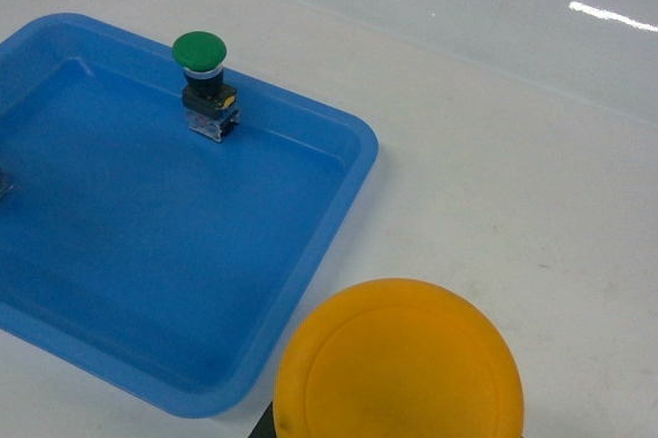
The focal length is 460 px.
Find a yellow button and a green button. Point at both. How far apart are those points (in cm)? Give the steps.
Yellow button: at (398, 390), depth ~ 6.8 cm
Green button: at (199, 51), depth ~ 32.5 cm
Difference in the image plane ~ 20.9 cm
Depth difference = 32.5 - 6.8 = 25.7 cm
Distance = sqrt(difference in the image plane**2 + depth difference**2) = sqrt(20.9**2 + 25.7**2) = 33.1 cm
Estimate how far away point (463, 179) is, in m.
0.393
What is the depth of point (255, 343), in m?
0.276
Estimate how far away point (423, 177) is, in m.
0.389
